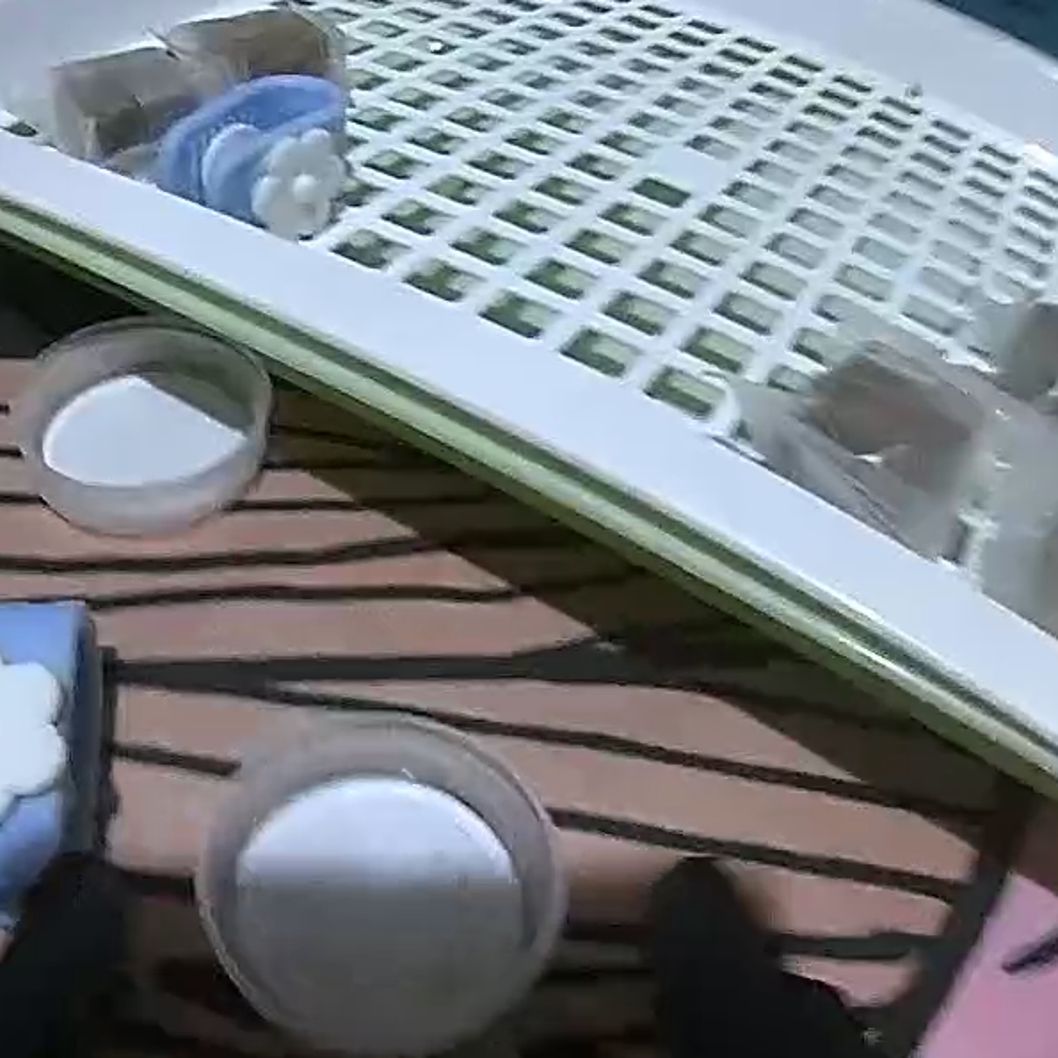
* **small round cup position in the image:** (381, 904)
